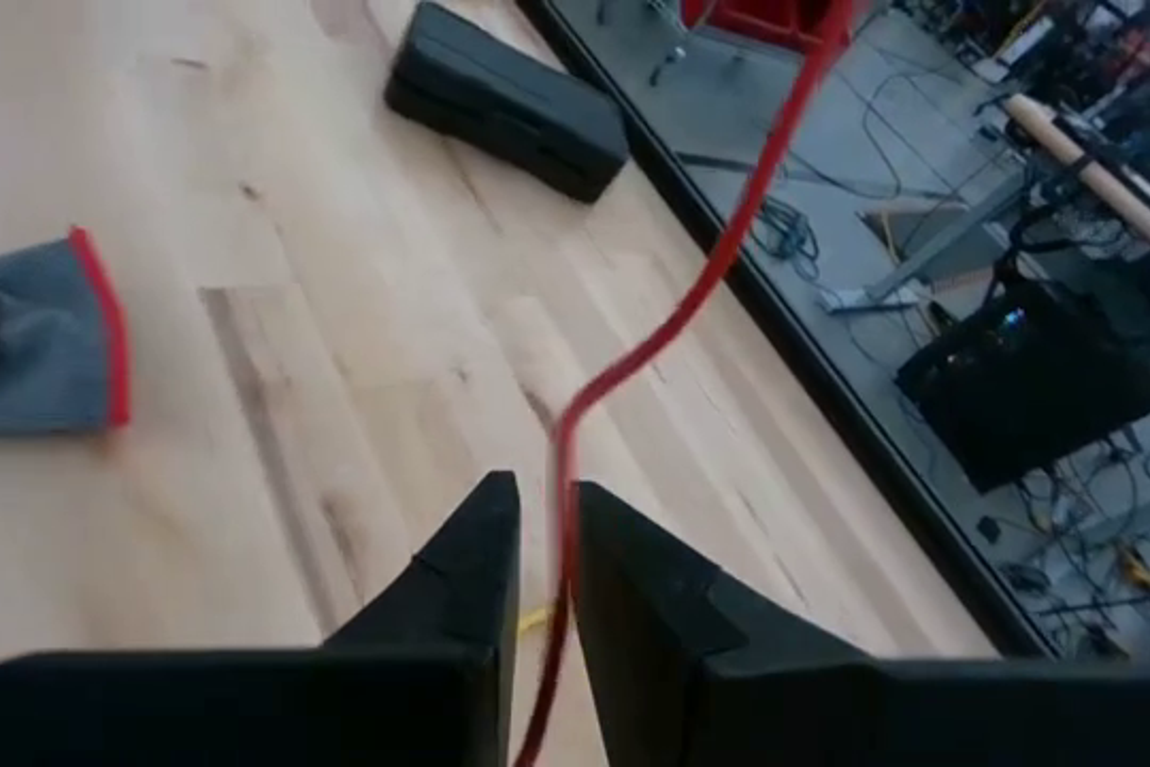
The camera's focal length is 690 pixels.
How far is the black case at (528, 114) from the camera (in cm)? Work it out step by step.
Physical span: about 15.2 cm
Edges: (399, 49), (622, 161)
Apparent span = sqrt((622 - 399)^2 + (161 - 49)^2) = 250 px
Depth = focal length * physical span / apparent span = 690 * 15.2 / 250 = 42.0 cm
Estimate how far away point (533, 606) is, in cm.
26.4
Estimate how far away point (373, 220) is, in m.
0.351
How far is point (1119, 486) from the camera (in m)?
2.398
